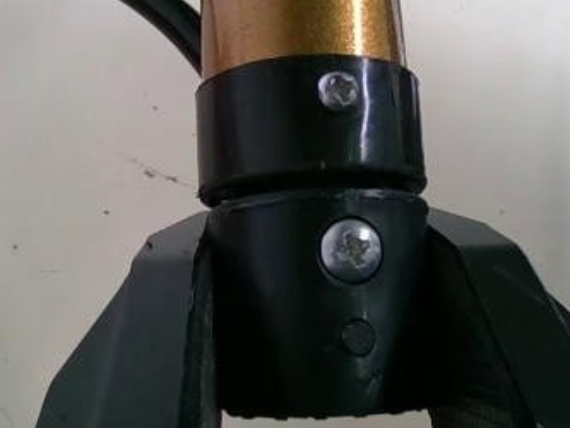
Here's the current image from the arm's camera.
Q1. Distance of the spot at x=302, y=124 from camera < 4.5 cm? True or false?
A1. false

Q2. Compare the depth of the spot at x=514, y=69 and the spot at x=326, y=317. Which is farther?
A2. The more distant is the spot at x=514, y=69.

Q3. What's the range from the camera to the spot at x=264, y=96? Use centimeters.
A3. It's about 8.0 cm away.

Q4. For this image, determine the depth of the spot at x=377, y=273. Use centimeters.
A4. 7.7 cm, roughly.

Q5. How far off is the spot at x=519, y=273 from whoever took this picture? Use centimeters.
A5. Approximately 7.6 cm.

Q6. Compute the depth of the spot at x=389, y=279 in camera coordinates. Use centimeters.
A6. 7.8 cm from the camera.

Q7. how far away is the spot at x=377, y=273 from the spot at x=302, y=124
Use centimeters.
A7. 1.9 cm or so.

